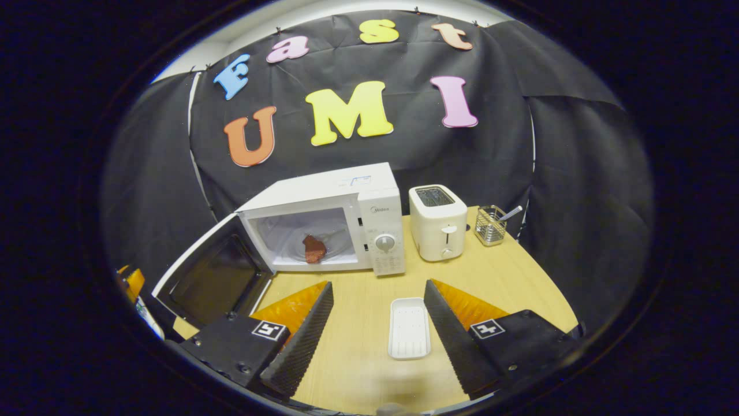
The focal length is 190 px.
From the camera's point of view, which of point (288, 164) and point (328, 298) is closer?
point (328, 298)

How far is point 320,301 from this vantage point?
109mm

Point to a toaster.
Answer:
(438, 222)

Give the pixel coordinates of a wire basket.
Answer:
(491,225)

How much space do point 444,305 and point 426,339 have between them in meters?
0.248

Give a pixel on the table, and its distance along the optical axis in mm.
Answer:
(508, 283), 322 mm

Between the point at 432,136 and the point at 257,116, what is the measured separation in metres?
0.838

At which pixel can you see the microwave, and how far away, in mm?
(346, 190), 371 mm

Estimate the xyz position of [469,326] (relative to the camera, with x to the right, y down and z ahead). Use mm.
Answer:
(51, 68, 69)

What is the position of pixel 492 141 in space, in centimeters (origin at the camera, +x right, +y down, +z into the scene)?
(55.9, -37.9, 65.6)

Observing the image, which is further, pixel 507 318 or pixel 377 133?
pixel 377 133

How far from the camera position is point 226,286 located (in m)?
0.287

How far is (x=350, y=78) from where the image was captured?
0.615 meters

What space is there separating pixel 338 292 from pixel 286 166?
2.196 ft

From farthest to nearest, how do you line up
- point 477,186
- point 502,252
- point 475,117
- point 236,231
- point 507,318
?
point 477,186, point 475,117, point 502,252, point 236,231, point 507,318

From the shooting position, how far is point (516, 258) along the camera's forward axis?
383 mm

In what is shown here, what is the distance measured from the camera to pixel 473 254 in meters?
0.454

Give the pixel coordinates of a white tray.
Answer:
[409, 326]

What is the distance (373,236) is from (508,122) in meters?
0.885

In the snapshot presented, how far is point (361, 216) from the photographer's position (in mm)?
370

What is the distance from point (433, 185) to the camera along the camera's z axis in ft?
1.922

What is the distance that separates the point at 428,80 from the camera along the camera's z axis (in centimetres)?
58.7

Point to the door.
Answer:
(211, 276)
